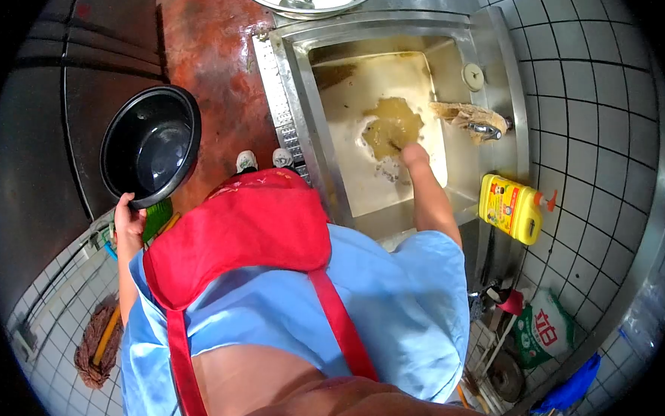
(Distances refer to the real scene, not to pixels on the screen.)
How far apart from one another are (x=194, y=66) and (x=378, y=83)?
3.231 feet

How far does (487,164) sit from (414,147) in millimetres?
263

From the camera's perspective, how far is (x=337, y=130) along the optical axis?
65.0 centimetres

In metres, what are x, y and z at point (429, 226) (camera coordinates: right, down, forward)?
(0.178, 0.033, 0.399)

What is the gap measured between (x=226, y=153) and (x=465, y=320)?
1240mm

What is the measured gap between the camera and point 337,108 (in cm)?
62.4

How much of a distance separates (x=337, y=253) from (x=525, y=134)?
0.574 metres

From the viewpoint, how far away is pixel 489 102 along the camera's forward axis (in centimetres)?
49.0

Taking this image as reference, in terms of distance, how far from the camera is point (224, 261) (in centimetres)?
17.1

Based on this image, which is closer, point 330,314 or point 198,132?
point 330,314

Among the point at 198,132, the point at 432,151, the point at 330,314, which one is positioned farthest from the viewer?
the point at 432,151

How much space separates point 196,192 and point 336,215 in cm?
99.4

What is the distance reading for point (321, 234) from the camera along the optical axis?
0.247 meters

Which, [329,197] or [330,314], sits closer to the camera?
[330,314]

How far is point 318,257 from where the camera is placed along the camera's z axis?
0.717 feet

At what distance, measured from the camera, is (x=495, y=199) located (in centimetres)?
52.1

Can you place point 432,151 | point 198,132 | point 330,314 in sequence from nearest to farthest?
point 330,314, point 198,132, point 432,151

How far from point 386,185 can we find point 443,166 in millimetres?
225

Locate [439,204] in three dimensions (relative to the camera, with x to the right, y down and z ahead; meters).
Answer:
(0.205, -0.006, 0.406)

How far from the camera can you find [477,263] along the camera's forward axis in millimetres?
702

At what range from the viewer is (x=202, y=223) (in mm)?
225

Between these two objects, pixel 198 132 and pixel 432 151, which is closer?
pixel 198 132

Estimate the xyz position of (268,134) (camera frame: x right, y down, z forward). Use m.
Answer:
(-0.335, -0.384, 1.140)
